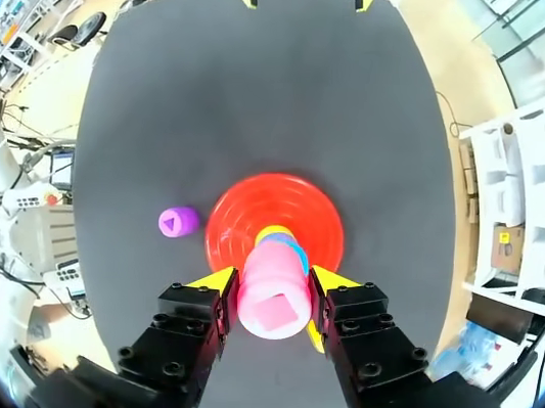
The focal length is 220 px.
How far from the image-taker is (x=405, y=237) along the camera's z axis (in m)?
0.273

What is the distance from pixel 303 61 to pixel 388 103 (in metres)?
0.146

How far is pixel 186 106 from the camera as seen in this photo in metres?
0.269

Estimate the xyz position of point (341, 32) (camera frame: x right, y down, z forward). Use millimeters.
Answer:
(116, -296, 272)

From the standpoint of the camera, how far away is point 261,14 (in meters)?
0.270

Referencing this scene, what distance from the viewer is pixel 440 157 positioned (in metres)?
0.273

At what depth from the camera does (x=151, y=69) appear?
0.267 meters

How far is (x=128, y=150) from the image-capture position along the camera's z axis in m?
0.268

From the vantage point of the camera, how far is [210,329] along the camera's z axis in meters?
0.065

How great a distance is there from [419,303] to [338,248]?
20.2cm

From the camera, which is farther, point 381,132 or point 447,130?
point 447,130

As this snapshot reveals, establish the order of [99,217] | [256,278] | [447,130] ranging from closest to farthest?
[256,278] < [99,217] < [447,130]

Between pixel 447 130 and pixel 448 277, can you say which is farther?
pixel 447 130

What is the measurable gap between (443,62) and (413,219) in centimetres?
169.3

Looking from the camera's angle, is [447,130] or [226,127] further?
[447,130]

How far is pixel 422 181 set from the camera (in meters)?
0.273

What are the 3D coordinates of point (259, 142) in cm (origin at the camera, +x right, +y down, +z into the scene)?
(-1.7, -7.9, 27.1)

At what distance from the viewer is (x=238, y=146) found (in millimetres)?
271

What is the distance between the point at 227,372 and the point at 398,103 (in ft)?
1.690

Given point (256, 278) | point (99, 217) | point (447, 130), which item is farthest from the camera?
point (447, 130)

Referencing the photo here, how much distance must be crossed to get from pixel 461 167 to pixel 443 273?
1224 mm

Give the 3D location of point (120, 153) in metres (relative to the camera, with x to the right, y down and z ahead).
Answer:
(-0.237, -0.073, 0.267)

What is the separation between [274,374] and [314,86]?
0.451 meters
